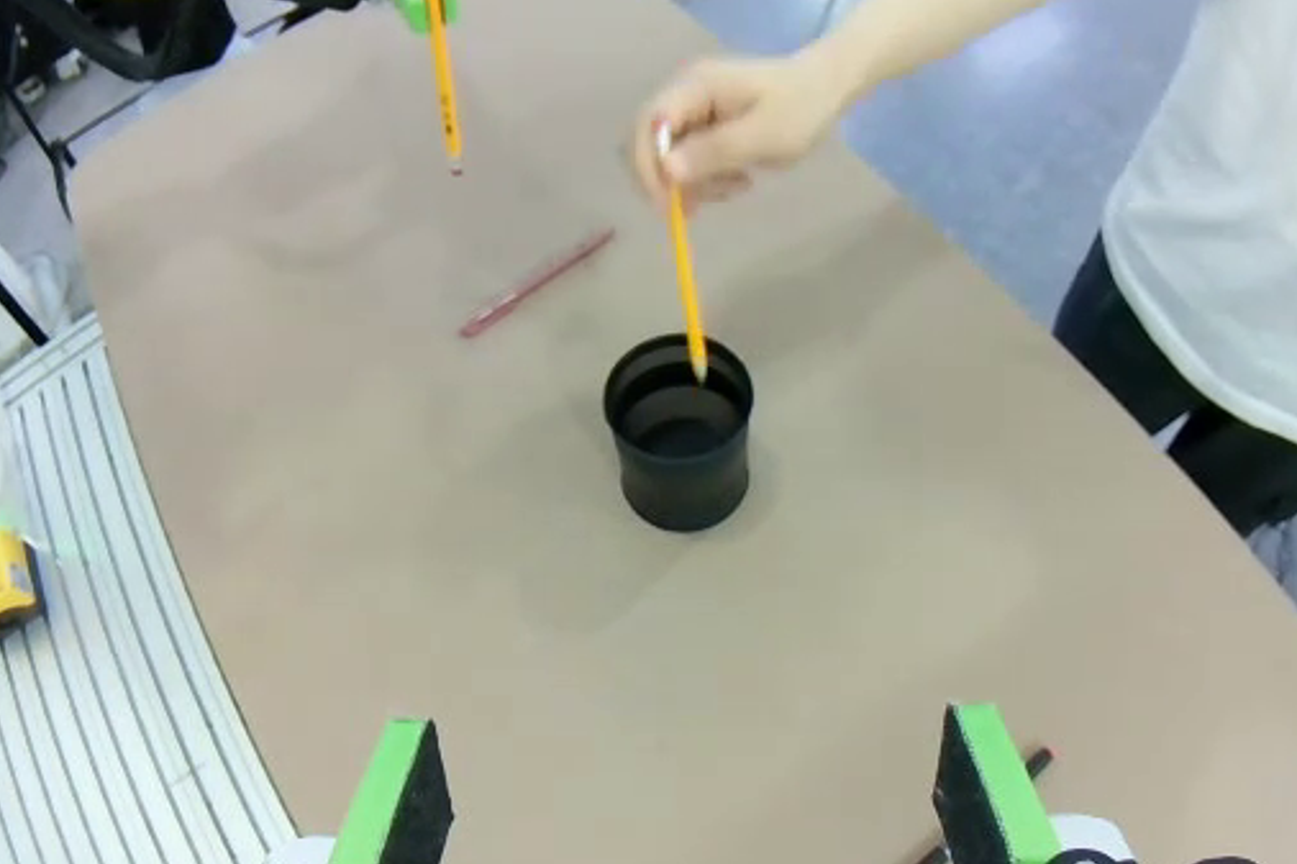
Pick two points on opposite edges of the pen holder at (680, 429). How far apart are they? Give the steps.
Physical span ~ 12.0 cm
Opposite edges: (679, 334), (679, 531)
Apparent span = 531 - 334 = 197 px
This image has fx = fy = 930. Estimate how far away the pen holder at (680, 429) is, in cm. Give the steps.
Depth = focal length * physical span / apparent span = 930 * 12.0 / 197 = 56.6 cm
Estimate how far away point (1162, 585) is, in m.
0.545
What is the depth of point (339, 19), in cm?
85.0
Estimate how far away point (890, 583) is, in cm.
55.8
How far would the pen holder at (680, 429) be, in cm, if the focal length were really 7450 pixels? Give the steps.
Depth = focal length * physical span / apparent span = 7450 * 12.0 / 197 = 453.8 cm
